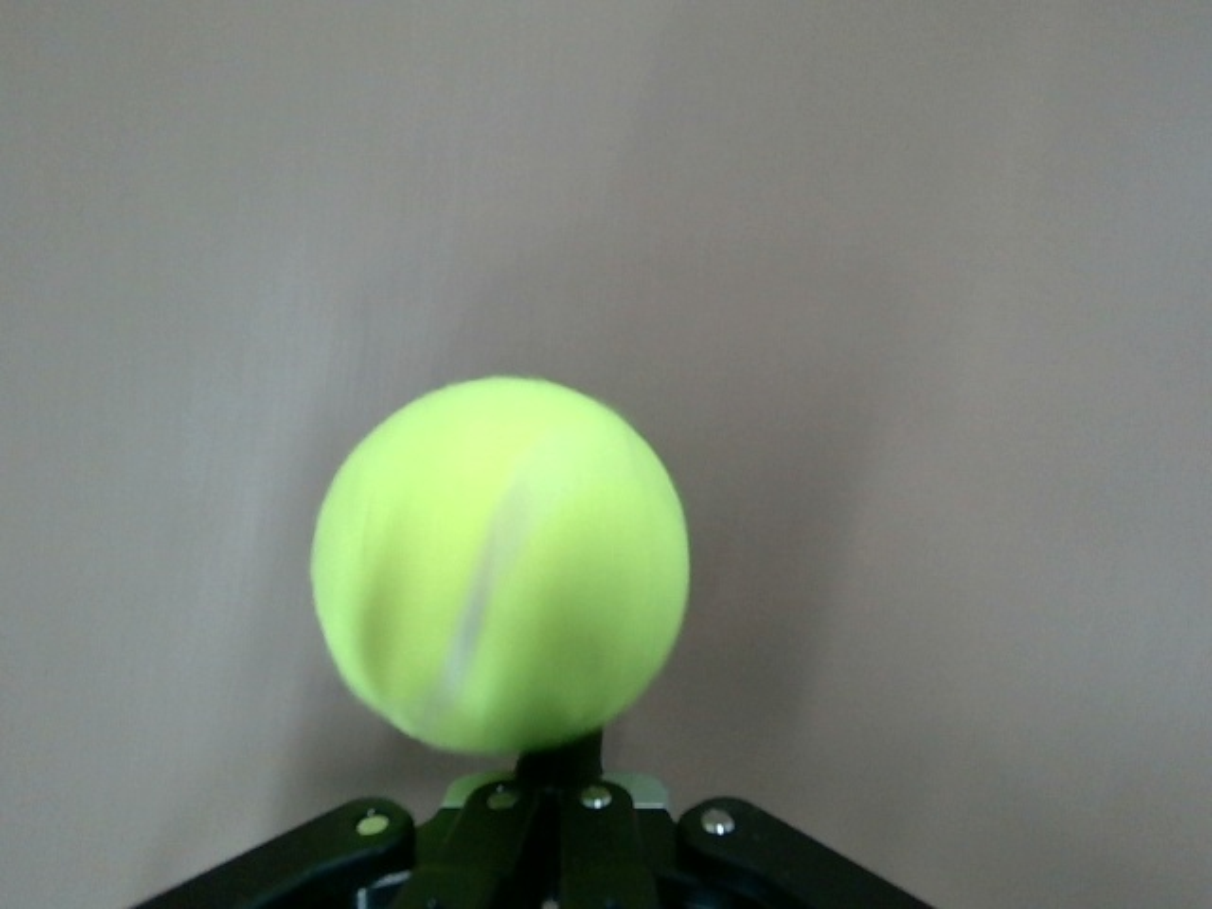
measured depth of the tennis ball at [502, 557] - 4.7 inches
the tennis ball at [502, 557] measured width - 2.6 inches
